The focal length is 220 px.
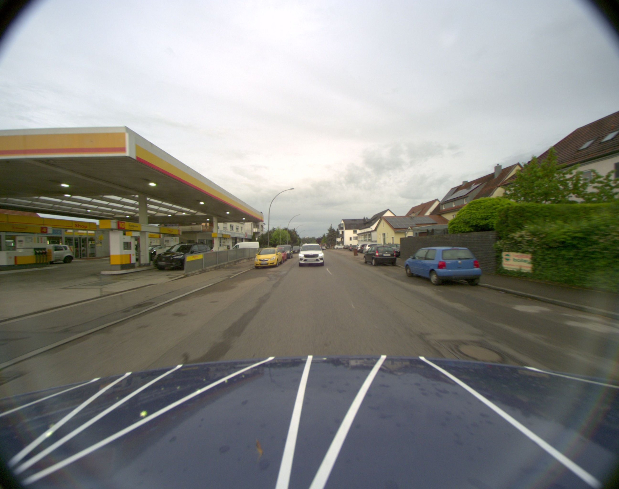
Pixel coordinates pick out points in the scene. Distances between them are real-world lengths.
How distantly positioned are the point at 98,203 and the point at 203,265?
1288cm

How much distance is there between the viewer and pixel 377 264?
631 inches

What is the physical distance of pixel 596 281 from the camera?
20.0 ft

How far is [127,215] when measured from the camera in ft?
78.1

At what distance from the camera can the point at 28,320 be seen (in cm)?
544

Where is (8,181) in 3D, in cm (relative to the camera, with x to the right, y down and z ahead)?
(-1492, -322, 1072)

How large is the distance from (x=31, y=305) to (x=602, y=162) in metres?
32.2

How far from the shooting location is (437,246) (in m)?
14.0

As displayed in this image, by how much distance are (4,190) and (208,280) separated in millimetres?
12948

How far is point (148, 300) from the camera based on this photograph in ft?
23.7

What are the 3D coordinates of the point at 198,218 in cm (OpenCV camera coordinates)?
(-1409, -355, 2727)

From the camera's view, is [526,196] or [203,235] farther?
[203,235]

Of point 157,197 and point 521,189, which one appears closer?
point 157,197

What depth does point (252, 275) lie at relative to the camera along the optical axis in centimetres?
1315

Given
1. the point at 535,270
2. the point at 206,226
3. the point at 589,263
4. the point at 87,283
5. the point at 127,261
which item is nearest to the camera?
the point at 589,263

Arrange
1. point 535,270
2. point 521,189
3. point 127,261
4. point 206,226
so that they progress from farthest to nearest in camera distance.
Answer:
point 206,226, point 521,189, point 127,261, point 535,270

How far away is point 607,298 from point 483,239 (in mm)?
4525

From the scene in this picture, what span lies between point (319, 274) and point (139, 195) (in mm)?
12289

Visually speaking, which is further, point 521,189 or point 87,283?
point 521,189

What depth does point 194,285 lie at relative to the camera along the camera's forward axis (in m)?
9.83

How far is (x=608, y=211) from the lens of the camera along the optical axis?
739cm

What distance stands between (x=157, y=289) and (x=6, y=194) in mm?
13466

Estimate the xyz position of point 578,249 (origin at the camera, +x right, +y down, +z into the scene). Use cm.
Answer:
(790, 8, 640)
